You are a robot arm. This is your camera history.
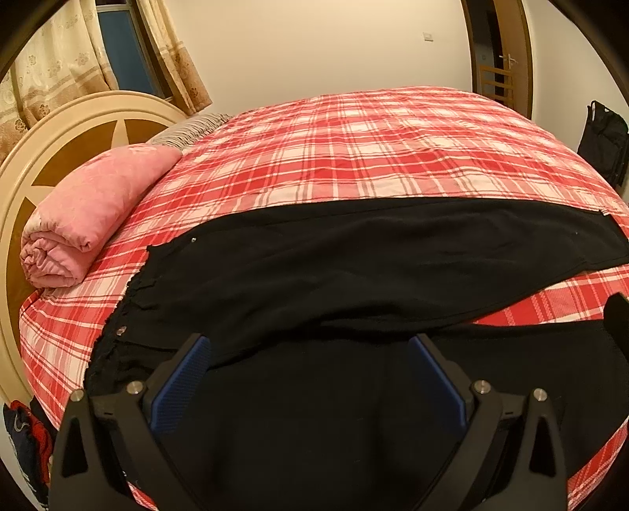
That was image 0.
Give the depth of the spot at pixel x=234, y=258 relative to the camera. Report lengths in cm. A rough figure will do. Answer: Depth: 25 centimetres.
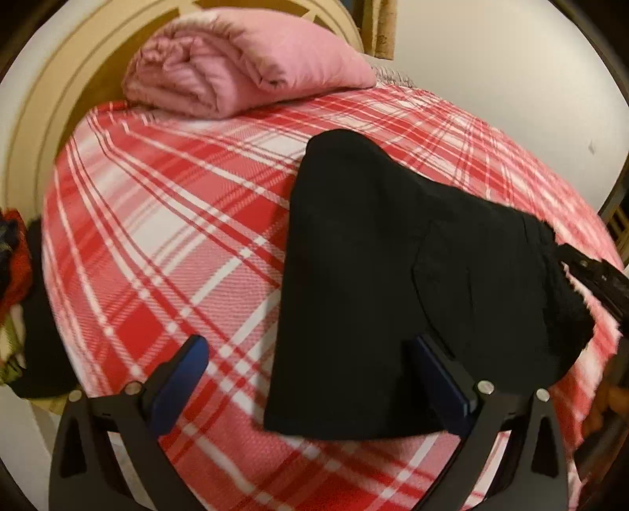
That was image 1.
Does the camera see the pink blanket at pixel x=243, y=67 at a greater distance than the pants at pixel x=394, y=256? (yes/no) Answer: yes
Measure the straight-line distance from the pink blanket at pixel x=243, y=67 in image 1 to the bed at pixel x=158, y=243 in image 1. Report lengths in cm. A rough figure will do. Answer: Looks like 28 centimetres.
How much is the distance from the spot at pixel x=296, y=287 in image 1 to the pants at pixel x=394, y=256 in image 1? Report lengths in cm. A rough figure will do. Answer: About 6 centimetres, straight-line.
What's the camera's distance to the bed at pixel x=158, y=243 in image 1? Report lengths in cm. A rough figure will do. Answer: Looks like 17 centimetres.
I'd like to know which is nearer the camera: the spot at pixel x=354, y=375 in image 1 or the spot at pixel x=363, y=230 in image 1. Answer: The spot at pixel x=354, y=375 in image 1 is closer to the camera.
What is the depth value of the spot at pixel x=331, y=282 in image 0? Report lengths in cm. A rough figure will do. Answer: I'd estimate 22 centimetres.
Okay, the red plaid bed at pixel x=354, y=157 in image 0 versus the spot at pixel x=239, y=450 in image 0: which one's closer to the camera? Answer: Going with the spot at pixel x=239, y=450 in image 0.
